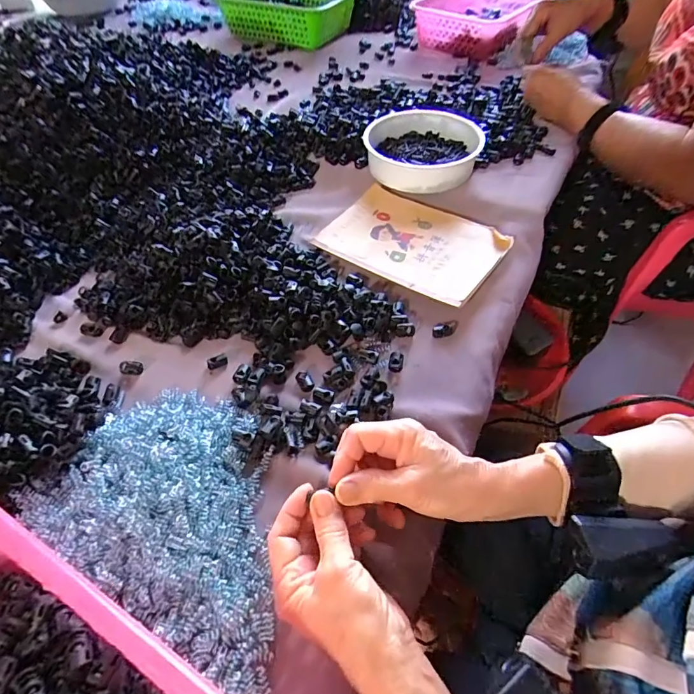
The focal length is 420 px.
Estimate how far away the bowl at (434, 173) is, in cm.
60.9
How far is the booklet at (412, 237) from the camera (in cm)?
52.6
